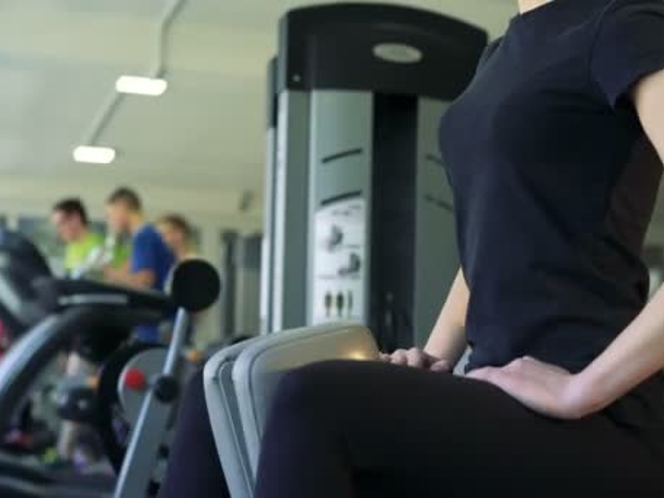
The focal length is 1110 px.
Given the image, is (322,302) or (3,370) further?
(3,370)

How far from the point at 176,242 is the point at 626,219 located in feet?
15.7

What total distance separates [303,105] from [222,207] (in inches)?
307

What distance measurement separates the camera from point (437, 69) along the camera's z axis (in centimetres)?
301

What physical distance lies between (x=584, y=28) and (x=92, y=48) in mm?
4974

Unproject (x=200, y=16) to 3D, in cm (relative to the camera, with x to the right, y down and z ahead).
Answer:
(-65, -115, 553)

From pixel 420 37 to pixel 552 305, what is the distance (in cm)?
230

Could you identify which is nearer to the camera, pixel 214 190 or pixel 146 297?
pixel 146 297

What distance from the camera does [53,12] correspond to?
542 cm

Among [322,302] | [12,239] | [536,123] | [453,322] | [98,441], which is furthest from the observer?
[98,441]

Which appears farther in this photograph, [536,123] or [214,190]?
[214,190]

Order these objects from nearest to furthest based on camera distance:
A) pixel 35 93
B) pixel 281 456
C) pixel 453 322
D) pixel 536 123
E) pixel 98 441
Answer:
1. pixel 281 456
2. pixel 536 123
3. pixel 453 322
4. pixel 98 441
5. pixel 35 93

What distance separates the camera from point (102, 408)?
336 cm

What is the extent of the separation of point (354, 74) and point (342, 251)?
466 mm

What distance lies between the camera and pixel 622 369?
74 centimetres

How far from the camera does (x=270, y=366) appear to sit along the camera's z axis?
0.79 m

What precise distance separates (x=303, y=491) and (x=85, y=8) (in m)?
5.00

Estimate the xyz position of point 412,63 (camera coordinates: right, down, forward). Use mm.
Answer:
(216, -497, 2982)

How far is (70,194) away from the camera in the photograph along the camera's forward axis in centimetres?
1024

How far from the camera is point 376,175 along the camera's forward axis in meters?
3.00

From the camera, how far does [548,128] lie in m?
0.82

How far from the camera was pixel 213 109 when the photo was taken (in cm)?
742

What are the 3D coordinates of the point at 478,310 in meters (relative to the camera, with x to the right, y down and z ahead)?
(0.11, 0.05, 0.87)
